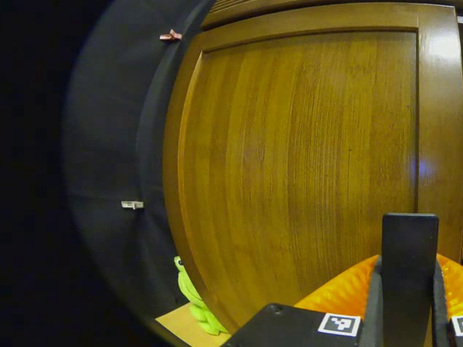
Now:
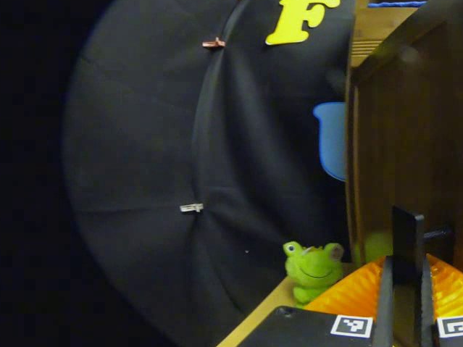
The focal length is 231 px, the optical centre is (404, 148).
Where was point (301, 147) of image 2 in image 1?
hidden
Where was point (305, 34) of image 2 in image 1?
hidden
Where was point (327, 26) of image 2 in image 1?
hidden
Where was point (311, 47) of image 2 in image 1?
hidden
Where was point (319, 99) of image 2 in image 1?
hidden
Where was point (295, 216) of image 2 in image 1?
hidden
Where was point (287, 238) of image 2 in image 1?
hidden
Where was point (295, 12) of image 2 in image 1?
hidden
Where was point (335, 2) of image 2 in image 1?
out of view
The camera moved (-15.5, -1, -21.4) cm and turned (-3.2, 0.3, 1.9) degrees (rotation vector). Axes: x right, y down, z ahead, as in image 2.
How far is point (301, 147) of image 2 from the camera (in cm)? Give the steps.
Same point in image 1: hidden, so can't triangulate
Depth by eye ~ 79.2 cm
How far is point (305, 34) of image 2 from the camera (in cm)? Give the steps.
Same point in image 1: hidden, so can't triangulate
Depth by eye ~ 78.1 cm
